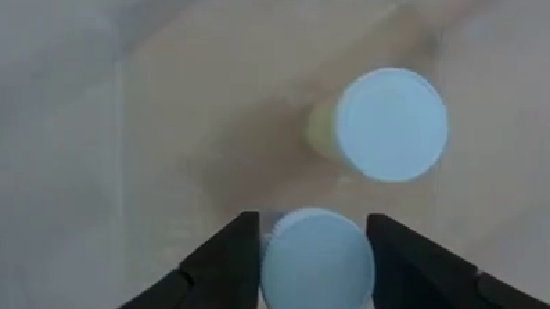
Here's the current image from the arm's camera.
the white cap at pixel 392,128, width
I need it in centimetres. Number only. -> 3
Estimate depth: the white cap at pixel 392,128. I need it in centimetres. Number only. -> 11
